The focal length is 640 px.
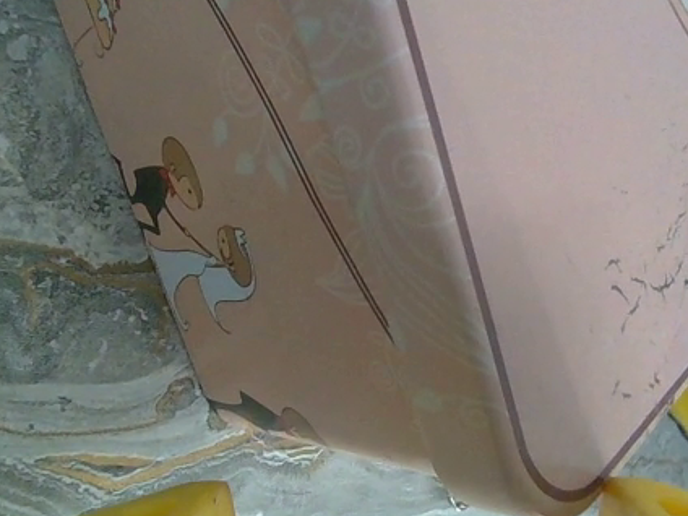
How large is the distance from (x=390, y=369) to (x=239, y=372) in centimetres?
4.7

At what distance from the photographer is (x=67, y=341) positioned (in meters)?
0.126

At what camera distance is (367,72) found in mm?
69

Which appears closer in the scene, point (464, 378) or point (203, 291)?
point (464, 378)

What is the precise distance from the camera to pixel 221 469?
0.470ft

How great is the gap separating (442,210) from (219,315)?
0.063 m

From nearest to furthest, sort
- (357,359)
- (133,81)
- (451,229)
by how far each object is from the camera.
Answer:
(451,229), (357,359), (133,81)

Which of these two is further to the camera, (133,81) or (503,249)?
(133,81)

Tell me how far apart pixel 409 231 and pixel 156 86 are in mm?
58

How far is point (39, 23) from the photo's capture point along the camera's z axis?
12.7 cm

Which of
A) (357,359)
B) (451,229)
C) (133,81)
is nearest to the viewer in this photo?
(451,229)

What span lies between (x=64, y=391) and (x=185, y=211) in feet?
0.142

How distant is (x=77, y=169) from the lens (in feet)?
0.424

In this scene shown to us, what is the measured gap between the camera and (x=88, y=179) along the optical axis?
13.0 cm

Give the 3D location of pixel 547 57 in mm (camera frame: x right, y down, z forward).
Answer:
(27, -27, 84)

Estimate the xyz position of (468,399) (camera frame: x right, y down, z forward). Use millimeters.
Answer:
(15, 17, 73)

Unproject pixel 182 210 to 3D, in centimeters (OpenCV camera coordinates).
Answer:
(-2.8, -0.8, 11.6)

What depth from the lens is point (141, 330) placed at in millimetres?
135

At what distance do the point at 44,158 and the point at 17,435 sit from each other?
0.051m

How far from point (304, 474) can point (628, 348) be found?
0.093 meters

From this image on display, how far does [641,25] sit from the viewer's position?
0.102 meters

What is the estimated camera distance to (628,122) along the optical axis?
97mm

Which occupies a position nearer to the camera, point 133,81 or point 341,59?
point 341,59
